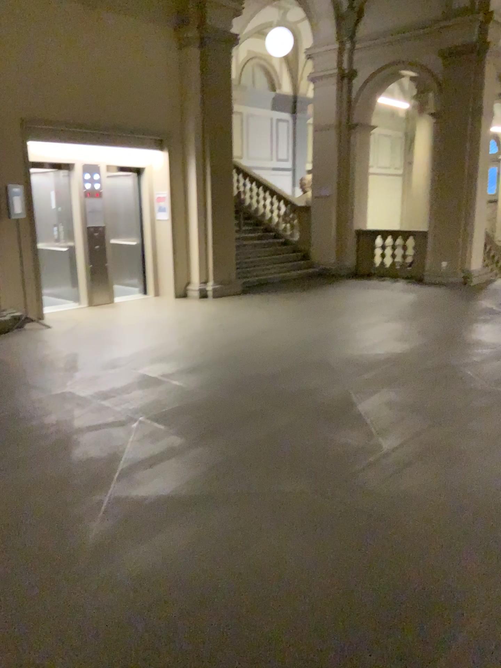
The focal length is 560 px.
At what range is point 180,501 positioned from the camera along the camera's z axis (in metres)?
2.99

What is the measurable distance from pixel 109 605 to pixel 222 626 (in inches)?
18.2

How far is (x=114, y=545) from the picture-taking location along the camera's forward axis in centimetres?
259

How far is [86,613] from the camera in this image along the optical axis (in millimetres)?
2156

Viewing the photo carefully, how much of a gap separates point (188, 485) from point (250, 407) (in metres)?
1.29

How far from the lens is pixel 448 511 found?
2.85 meters

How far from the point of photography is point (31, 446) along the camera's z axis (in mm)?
3668

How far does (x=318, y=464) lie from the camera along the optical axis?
339 centimetres

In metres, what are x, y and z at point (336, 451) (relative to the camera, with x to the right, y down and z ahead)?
(0.56, 0.80, 3.56)

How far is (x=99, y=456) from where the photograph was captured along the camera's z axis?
11.5 feet

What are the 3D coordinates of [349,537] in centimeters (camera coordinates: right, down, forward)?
(48, 100, 264)

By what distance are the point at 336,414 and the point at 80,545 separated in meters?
2.16

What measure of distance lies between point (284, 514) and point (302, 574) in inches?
19.2

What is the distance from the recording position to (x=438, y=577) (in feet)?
7.70

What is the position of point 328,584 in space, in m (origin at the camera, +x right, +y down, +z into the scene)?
(0.33, 1.07, 2.32)

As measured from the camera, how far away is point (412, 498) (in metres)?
2.98
